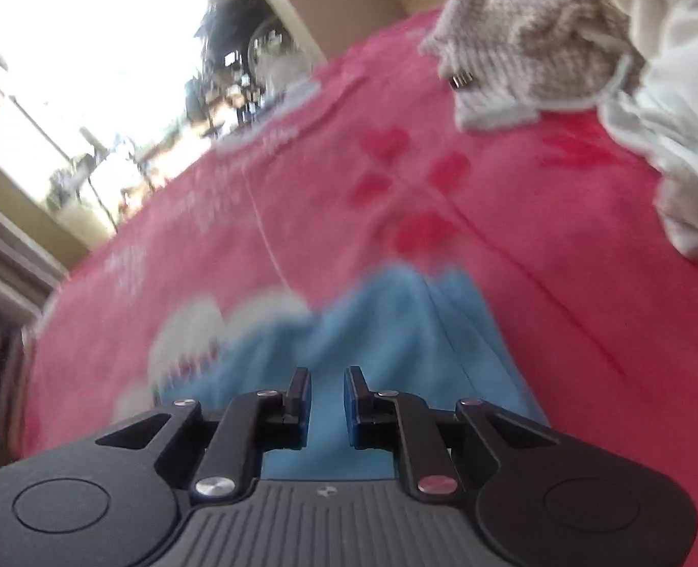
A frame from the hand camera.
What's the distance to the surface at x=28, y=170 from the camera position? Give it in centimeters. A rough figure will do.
144
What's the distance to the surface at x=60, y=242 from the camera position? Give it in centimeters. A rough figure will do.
151
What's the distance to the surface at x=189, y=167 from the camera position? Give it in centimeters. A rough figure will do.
56
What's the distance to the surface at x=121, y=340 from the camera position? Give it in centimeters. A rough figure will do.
37
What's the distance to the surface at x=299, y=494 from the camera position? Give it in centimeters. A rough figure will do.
5
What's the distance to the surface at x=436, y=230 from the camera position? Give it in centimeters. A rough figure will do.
26
